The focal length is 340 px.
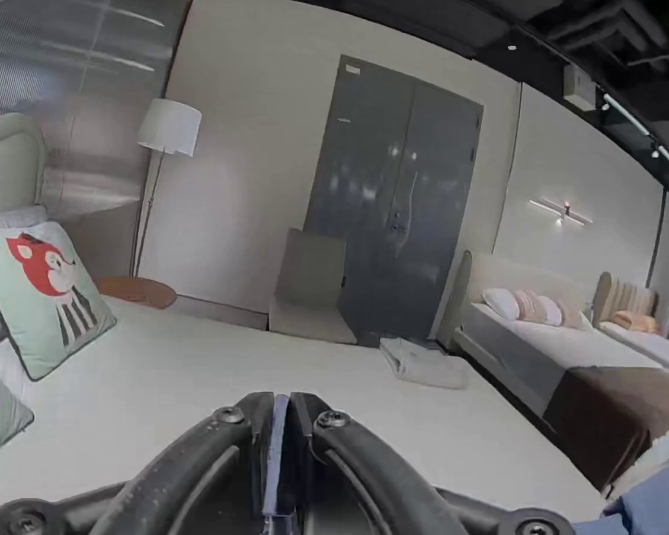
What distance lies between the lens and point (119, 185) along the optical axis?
193.0 cm

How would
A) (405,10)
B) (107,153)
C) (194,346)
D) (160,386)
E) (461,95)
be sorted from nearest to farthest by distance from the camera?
(160,386) → (194,346) → (107,153) → (405,10) → (461,95)

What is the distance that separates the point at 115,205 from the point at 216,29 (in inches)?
67.98

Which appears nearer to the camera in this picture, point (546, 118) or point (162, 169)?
point (162, 169)

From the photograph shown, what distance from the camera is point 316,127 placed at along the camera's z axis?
2616 mm

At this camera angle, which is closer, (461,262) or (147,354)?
(147,354)

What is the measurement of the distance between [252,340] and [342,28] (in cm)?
270.0

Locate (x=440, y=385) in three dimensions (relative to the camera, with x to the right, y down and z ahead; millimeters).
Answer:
(392, 427, 1149)

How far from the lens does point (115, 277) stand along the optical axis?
1.633 metres

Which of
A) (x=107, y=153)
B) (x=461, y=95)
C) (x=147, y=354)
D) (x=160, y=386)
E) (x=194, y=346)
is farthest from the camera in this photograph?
(x=461, y=95)

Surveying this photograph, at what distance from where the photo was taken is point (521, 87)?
2859 millimetres

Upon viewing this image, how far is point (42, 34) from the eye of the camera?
749 mm

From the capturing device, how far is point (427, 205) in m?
2.953

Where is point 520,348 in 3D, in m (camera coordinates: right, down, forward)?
(1.351, 0.583, 2.178)

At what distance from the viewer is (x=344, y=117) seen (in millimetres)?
2647

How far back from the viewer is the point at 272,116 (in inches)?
99.44

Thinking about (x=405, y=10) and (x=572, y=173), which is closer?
(x=405, y=10)

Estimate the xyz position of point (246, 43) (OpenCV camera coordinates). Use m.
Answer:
(-0.685, -1.879, 2.340)

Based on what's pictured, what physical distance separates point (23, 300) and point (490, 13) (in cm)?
313.2

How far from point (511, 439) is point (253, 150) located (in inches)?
99.87

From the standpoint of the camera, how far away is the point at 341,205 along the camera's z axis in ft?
9.215

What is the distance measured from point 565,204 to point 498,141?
1.159m

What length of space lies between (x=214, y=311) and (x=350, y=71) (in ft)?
7.688
